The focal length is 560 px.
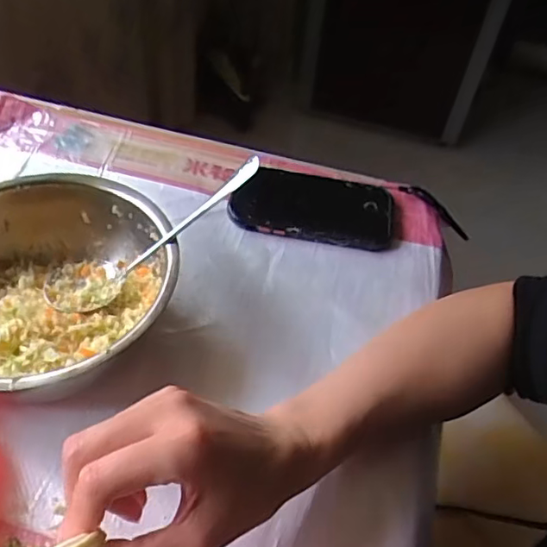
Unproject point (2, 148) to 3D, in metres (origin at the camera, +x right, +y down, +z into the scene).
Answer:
(-0.277, -0.127, 0.577)

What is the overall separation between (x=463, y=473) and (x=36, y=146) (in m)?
0.616

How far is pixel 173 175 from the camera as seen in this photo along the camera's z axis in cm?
56.4

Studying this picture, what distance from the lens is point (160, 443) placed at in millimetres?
252

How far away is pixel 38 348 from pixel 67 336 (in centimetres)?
2.1

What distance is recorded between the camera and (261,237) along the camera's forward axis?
1.711ft

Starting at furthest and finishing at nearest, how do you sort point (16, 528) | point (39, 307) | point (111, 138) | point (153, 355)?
point (111, 138) > point (153, 355) > point (39, 307) > point (16, 528)

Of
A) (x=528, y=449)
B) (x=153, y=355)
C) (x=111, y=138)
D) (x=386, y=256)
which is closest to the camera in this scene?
(x=153, y=355)

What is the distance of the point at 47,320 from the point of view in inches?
14.59

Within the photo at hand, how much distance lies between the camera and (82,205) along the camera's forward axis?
0.455 m

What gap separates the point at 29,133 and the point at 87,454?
0.440 meters

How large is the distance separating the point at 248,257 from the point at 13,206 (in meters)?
0.195

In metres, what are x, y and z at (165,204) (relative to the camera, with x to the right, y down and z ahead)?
(-0.104, -0.066, 0.541)

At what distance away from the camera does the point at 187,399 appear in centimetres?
27.6

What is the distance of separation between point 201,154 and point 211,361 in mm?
258

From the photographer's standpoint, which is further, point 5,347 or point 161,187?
point 161,187

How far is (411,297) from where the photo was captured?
49.3 centimetres

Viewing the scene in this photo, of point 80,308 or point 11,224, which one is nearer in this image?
point 80,308

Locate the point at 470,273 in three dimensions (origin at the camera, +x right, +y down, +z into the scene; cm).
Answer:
(64.9, 0.1, 186.0)

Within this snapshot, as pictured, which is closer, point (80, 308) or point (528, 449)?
point (80, 308)

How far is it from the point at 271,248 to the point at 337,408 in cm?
20.6

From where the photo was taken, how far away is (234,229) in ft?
1.719

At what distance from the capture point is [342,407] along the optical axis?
1.126 feet
